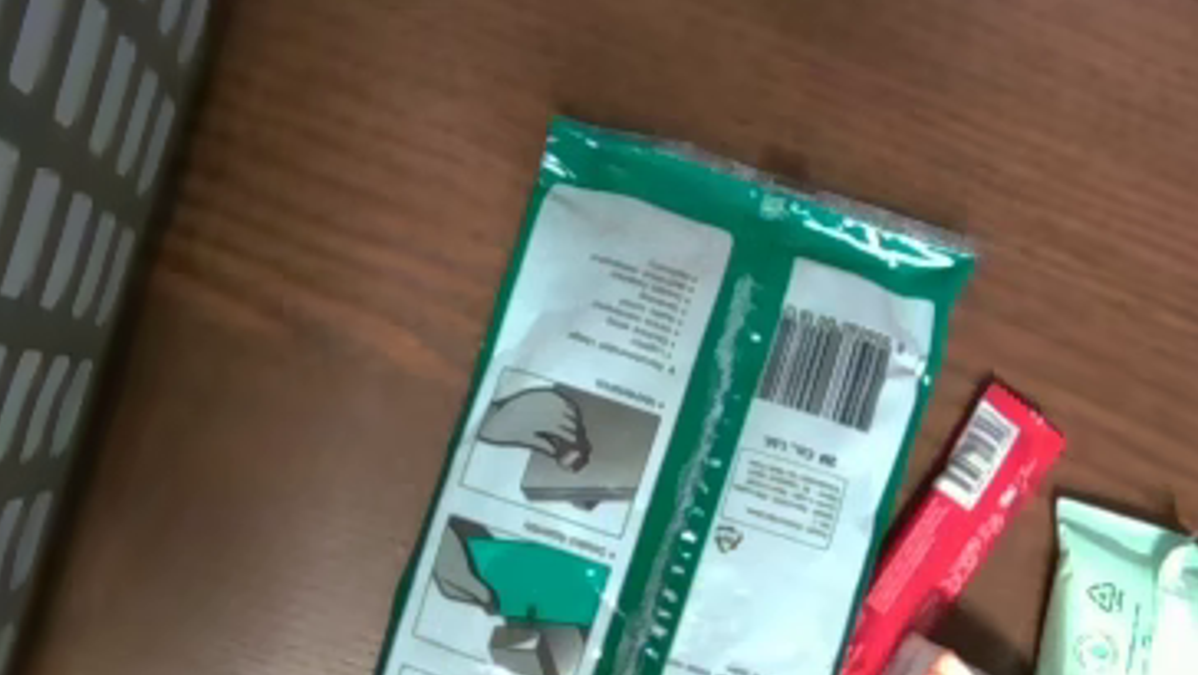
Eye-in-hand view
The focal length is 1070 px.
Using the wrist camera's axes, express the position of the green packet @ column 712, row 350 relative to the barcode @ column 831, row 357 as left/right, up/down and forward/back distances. 3.7 cm to the left, then 0.2 cm up, then 0.2 cm back.
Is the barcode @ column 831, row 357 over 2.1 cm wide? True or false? True.
